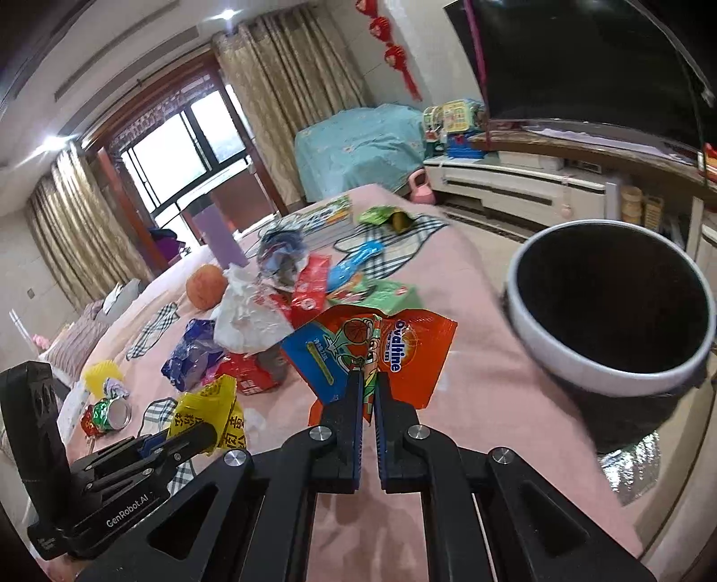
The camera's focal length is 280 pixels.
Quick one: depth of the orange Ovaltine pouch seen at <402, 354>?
around 5.0in
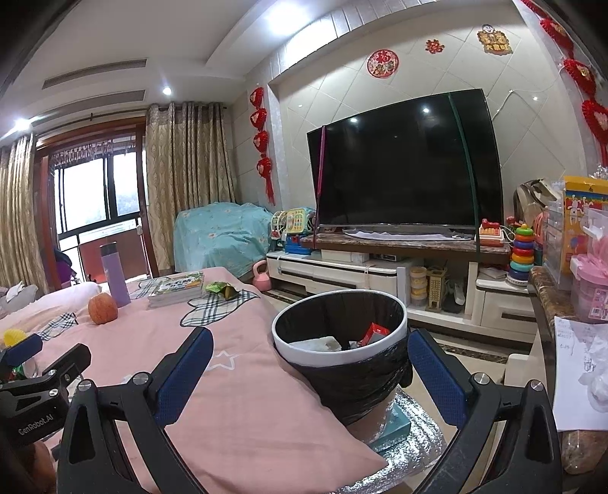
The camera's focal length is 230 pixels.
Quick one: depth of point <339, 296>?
around 16.9in
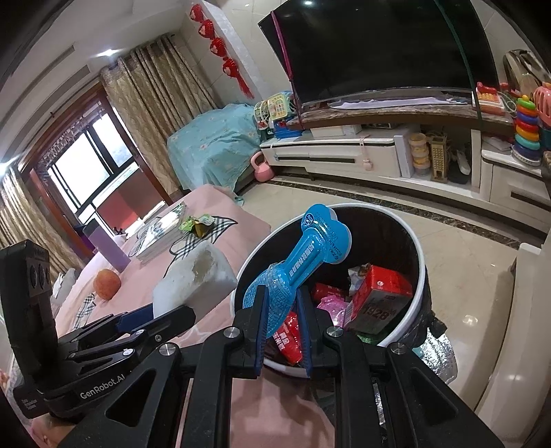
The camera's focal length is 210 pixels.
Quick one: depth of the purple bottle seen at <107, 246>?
around 19.6in
